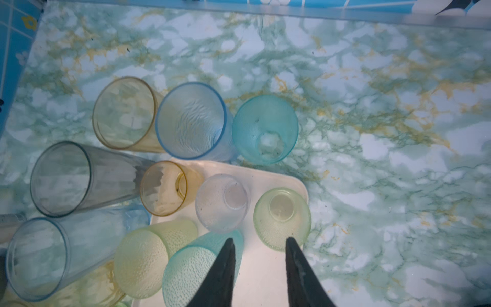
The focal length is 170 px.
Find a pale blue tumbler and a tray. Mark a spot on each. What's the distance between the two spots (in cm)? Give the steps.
Pale blue tumbler: pixel (70, 238), depth ~ 19.3 cm
Tray: pixel (259, 289), depth ~ 28.4 cm
Difference in the image plane ~ 24.7 cm
Depth difference = 28.4 - 19.3 = 9.1 cm
Total distance = sqrt(difference in the image plane**2 + depth difference**2) = sqrt(24.7**2 + 9.1**2) = 26.3 cm
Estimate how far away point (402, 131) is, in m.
0.290
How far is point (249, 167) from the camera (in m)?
0.314
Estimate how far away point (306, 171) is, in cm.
30.2
